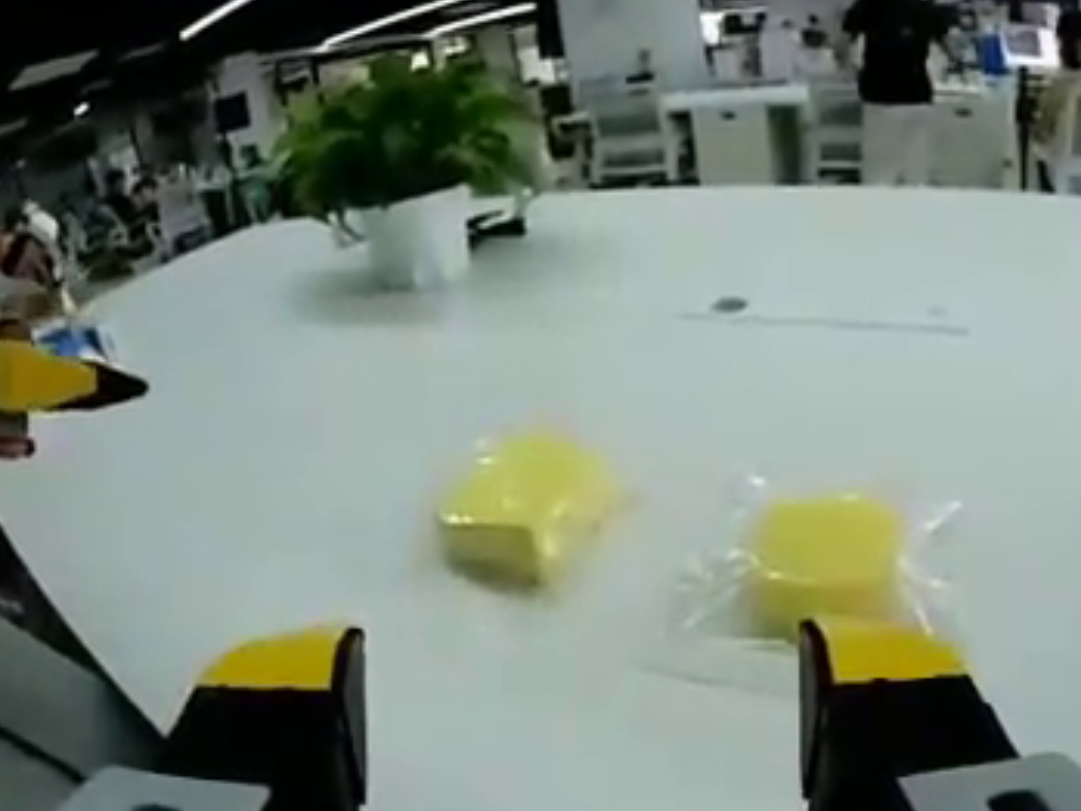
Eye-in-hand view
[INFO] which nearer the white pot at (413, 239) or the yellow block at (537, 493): the yellow block
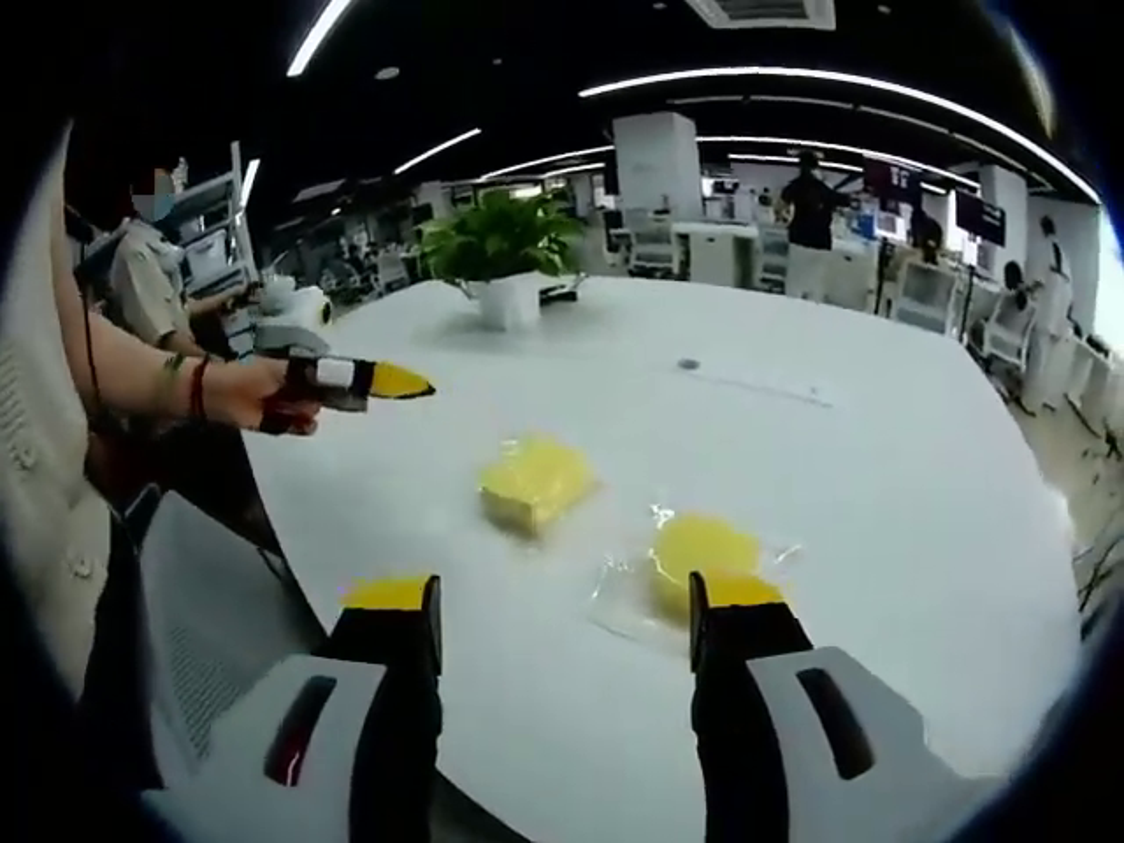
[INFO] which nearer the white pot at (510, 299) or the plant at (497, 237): the plant
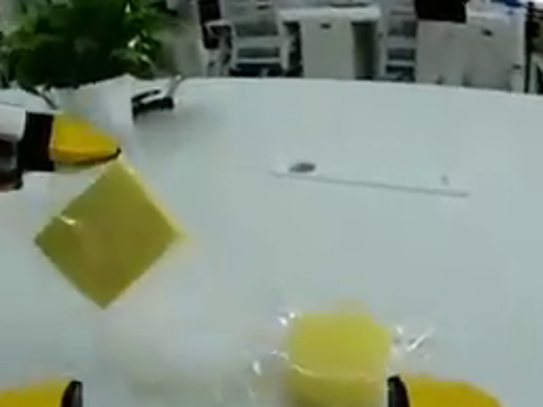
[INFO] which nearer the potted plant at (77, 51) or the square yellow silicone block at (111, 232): the square yellow silicone block
